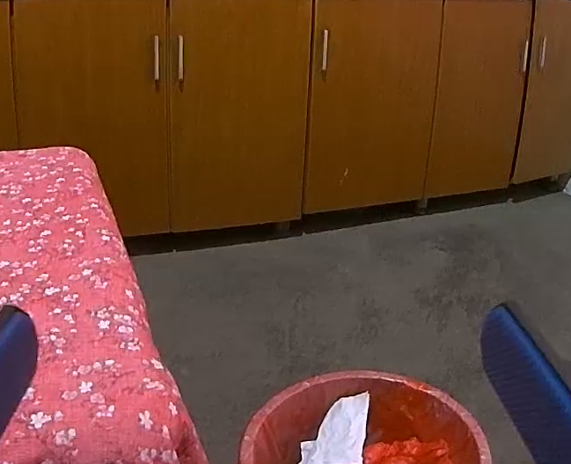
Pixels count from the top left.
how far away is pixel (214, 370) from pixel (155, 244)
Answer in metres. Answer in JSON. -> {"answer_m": 0.56}
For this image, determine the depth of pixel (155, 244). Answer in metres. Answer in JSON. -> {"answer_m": 1.52}
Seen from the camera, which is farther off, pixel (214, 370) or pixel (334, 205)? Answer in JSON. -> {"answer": "pixel (334, 205)"}
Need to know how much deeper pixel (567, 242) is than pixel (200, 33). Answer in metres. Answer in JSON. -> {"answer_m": 0.36}
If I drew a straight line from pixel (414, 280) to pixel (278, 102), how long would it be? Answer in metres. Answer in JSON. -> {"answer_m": 0.59}
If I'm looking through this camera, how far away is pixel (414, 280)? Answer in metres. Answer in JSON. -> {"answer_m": 1.40}
